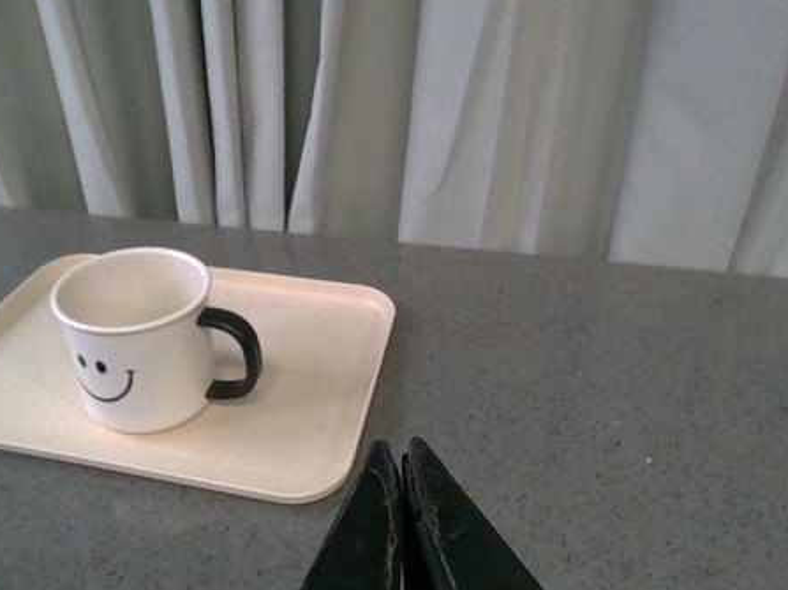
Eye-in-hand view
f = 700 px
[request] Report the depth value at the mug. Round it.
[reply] 39 cm
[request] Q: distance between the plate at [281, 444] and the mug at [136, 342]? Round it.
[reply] 11 cm
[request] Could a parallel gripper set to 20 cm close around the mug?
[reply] yes
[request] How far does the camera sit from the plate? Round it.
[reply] 44 cm
